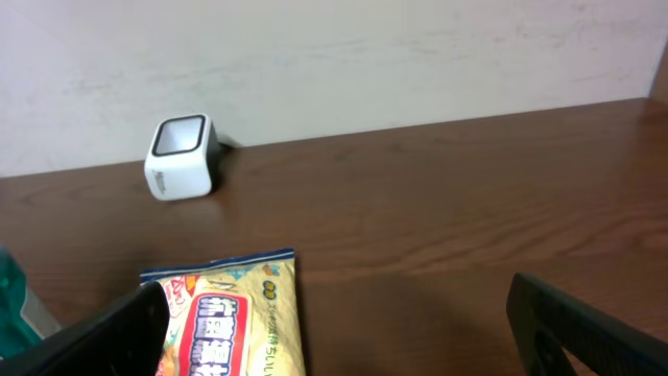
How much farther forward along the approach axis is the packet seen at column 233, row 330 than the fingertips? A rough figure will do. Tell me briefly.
10 cm from the fingertips.

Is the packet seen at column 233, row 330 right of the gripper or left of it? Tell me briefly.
My answer: left.

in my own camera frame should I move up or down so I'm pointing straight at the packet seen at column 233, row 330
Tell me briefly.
Looks like down.

